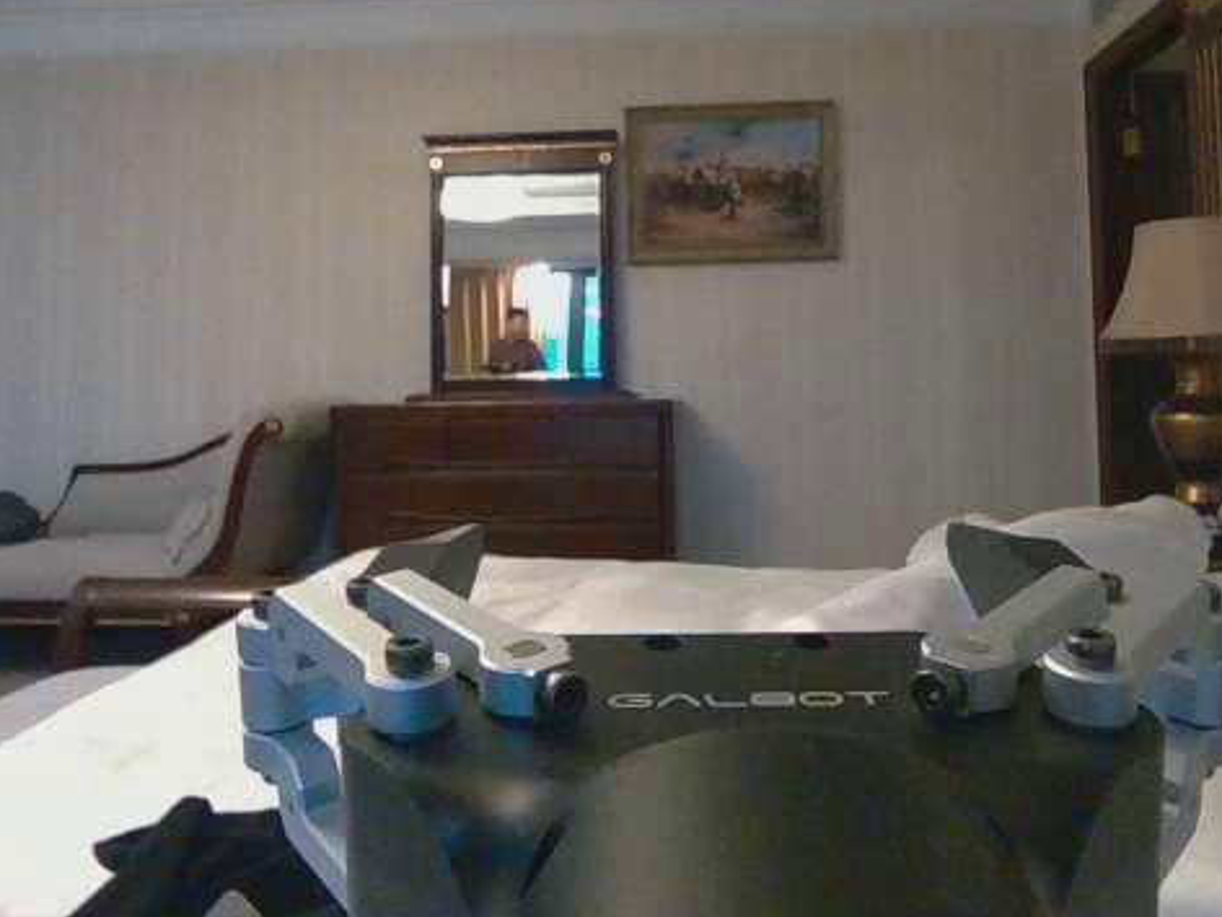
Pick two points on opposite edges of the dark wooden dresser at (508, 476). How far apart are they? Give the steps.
True size ≈ 110.5 cm
Edges: (335, 476), (671, 476)
Size in the image = 671 - 335 = 336 px
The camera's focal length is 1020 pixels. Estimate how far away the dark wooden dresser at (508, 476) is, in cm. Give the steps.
Depth = focal length · true size / size in the image = 1020 · 110.5 / 336 = 335.4 cm
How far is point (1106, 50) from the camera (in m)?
3.485
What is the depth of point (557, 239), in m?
3.803
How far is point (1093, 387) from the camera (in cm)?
369.6
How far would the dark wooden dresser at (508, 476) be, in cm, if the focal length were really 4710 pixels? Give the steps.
Depth = focal length · true size / size in the image = 4710 · 110.5 / 336 = 1549.0 cm
